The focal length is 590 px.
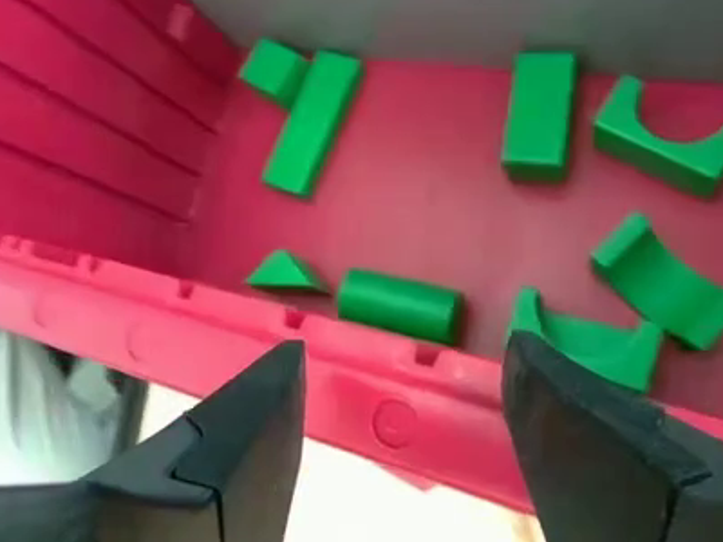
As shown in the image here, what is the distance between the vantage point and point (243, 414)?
2.92 inches

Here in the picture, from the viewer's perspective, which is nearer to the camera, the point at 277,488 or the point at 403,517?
the point at 277,488

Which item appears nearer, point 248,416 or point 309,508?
point 248,416

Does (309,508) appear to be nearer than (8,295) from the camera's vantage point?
No

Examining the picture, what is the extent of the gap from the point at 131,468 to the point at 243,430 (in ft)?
0.045

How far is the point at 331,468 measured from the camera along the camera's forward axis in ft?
1.064

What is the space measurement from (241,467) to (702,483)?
4.8 cm

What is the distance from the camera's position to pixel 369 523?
311 millimetres

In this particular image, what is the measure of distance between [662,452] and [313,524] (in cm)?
29.0

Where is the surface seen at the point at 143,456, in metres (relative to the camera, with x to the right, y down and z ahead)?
(-0.024, 0.020, 0.064)

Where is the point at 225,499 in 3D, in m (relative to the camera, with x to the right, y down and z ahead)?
(-0.014, 0.024, 0.060)

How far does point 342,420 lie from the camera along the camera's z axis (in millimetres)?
128

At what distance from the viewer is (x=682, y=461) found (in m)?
0.062

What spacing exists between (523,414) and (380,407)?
0.123 feet

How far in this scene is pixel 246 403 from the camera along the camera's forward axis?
77 millimetres

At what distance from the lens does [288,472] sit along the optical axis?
0.088m

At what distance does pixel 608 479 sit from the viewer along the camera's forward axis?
71 millimetres
